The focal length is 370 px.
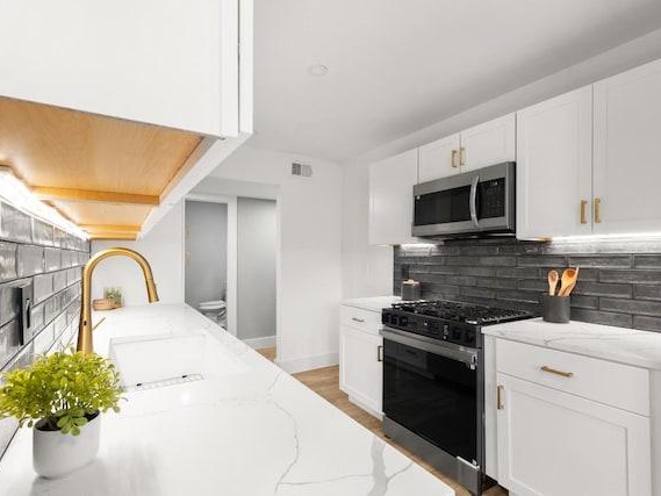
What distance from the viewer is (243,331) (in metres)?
4.98

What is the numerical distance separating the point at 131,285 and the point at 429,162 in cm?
252

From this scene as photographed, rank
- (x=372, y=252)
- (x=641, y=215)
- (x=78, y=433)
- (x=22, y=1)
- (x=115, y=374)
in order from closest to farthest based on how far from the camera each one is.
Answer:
1. (x=22, y=1)
2. (x=78, y=433)
3. (x=115, y=374)
4. (x=641, y=215)
5. (x=372, y=252)

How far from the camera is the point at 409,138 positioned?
11.2 feet

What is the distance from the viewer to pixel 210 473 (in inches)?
23.7

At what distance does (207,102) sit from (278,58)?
1946 mm

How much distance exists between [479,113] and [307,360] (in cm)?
296

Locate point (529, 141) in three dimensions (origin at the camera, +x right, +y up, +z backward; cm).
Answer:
(113, 61, -214)

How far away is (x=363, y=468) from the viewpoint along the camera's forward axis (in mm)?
618

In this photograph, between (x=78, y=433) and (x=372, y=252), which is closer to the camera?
(x=78, y=433)

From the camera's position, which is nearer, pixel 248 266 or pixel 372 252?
pixel 372 252

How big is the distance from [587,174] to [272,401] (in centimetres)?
190

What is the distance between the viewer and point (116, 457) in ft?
2.14

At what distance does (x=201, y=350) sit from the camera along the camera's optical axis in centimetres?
167

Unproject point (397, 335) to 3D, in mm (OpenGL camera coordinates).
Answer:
(452, -588, -2511)

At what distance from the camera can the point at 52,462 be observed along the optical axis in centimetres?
58

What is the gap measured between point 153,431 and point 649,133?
2186 mm

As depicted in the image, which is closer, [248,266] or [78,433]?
[78,433]

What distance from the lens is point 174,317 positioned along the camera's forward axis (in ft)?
7.06

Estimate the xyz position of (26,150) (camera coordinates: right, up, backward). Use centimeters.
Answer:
(-45, 14, -54)

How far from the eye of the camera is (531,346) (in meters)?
1.80

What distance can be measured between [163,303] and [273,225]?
2.43 meters

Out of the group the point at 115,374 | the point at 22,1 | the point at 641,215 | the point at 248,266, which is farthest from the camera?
the point at 248,266
